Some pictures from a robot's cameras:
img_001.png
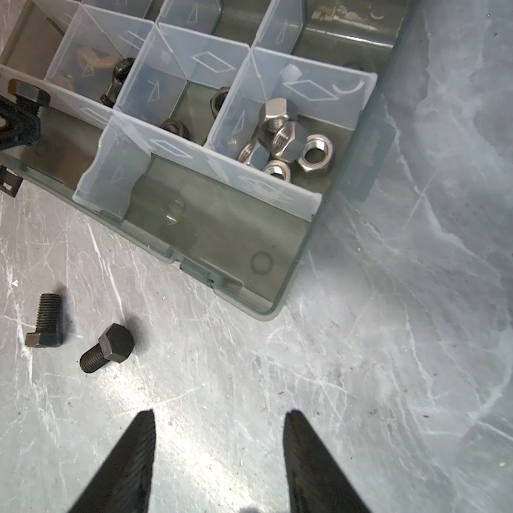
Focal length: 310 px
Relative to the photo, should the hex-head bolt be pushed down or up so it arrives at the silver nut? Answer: up
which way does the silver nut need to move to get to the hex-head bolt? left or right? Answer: left
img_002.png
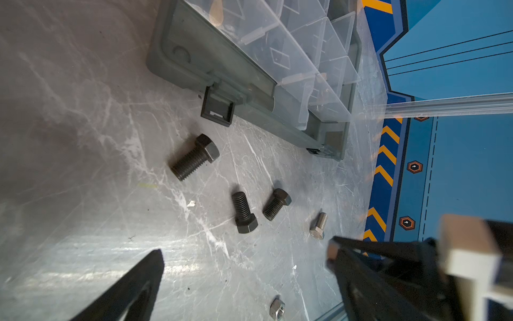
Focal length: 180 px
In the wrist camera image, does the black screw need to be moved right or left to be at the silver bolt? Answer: right
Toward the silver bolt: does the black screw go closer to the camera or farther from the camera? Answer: farther
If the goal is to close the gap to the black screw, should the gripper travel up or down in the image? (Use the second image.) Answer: up
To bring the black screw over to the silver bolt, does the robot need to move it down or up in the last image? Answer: down
